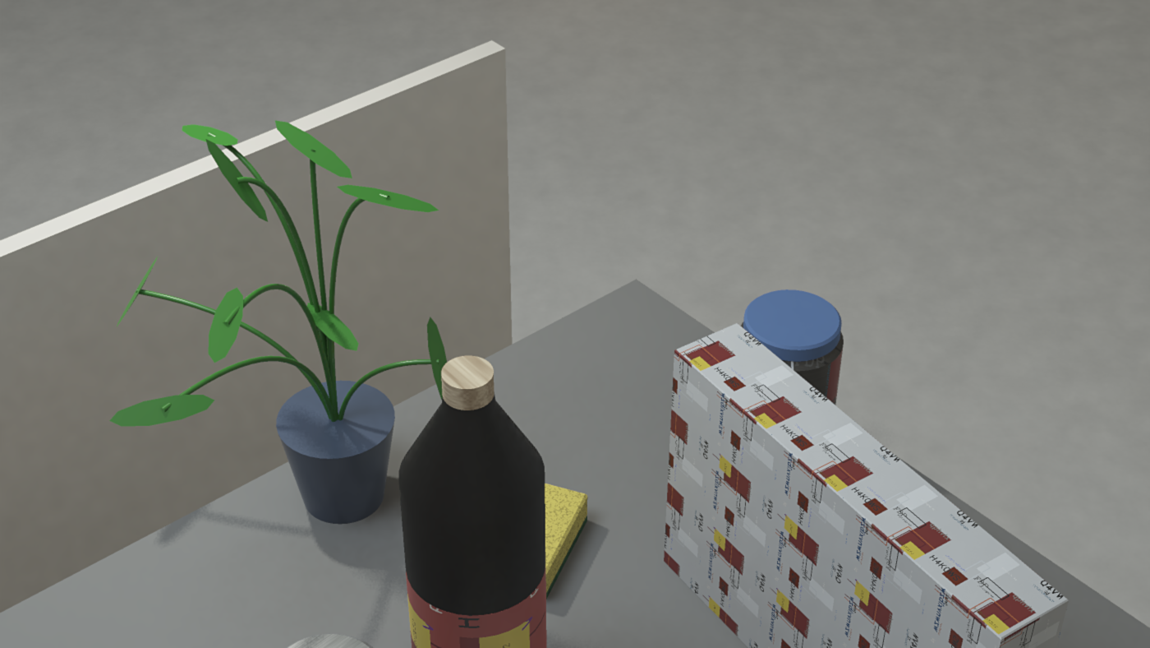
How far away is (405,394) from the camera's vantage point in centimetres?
177.3

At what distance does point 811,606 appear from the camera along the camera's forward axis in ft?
3.796

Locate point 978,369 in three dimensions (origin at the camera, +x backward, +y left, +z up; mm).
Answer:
(-2506, -576, -65)

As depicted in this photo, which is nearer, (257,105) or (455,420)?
(455,420)

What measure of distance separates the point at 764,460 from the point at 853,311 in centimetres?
150.0

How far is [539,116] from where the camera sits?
3.039 m

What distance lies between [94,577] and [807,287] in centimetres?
154.6

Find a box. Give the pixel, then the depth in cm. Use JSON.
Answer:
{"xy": [825, 522], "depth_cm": 110.6}

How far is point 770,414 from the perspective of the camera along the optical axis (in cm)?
114.1

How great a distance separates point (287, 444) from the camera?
1302 millimetres

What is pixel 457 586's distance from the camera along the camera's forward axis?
105.6 cm

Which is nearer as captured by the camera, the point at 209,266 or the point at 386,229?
the point at 209,266

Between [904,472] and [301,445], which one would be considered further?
[301,445]

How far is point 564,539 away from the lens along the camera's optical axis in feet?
4.269

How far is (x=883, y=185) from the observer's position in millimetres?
2875

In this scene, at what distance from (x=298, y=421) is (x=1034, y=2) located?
2.421m

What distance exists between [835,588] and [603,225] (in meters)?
1.694

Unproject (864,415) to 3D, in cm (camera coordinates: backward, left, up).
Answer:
(-242.7, -40.0, -12.6)
